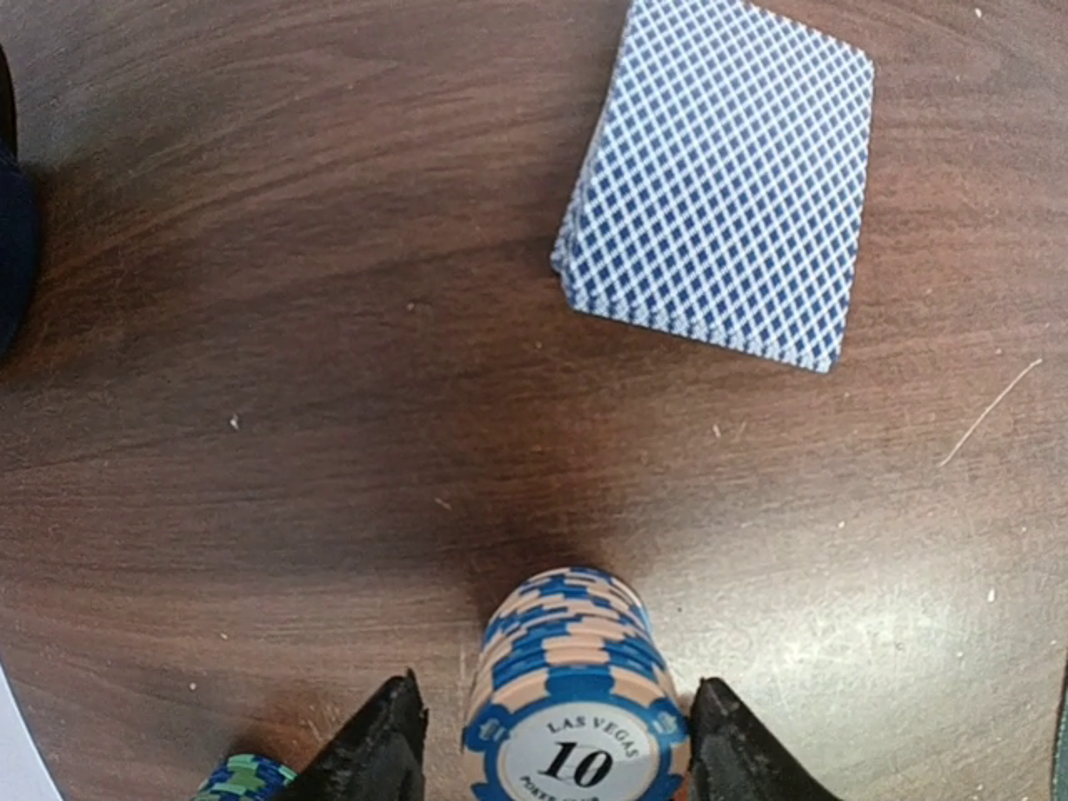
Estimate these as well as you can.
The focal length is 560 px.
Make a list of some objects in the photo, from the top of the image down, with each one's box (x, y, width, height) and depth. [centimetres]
- blue white playing card: [552, 0, 322, 372], 11.1 cm
- green blue poker chip: [462, 567, 227, 234], 8.2 cm

